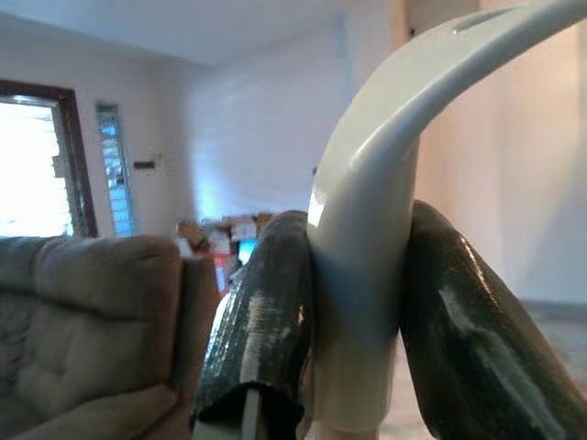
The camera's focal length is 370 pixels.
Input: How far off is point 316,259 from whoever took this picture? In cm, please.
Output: Maybe 7.4 centimeters.
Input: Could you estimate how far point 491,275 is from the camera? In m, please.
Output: I'd estimate 0.063 meters.
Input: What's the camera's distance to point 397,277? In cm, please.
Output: Around 7.5 centimeters.
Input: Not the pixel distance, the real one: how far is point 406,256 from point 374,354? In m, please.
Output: roughly 0.026 meters
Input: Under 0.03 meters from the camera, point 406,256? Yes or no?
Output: no
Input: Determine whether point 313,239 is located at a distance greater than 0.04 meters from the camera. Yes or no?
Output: yes
